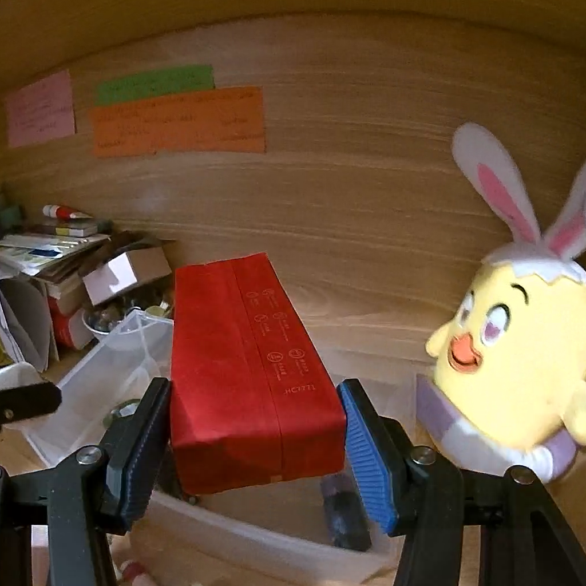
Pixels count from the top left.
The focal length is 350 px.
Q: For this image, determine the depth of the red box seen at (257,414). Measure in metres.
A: 0.102 metres
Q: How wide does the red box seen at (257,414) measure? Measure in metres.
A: 0.052 metres
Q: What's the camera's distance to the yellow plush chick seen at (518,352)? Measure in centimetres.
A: 17.7 centimetres
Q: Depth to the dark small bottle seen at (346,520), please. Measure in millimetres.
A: 194 millimetres
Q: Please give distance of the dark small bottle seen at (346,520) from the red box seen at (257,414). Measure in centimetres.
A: 15.6 centimetres
